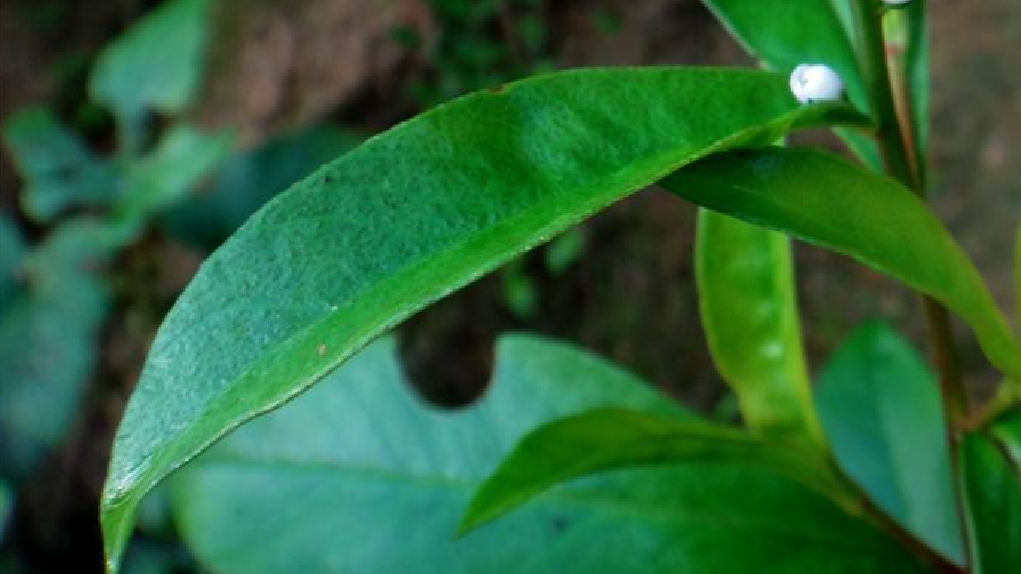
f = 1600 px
Where along the depth axis is the green stem @ (x=863, y=20), counting from the camera?
A) 32.5 cm B) 15.8 cm C) 22.6 cm D) 11.0 cm
C
The green stem @ (x=863, y=20) and the green leaf @ (x=412, y=237): distance?
A) 10.7 cm B) 4.7 cm C) 7.1 cm
C
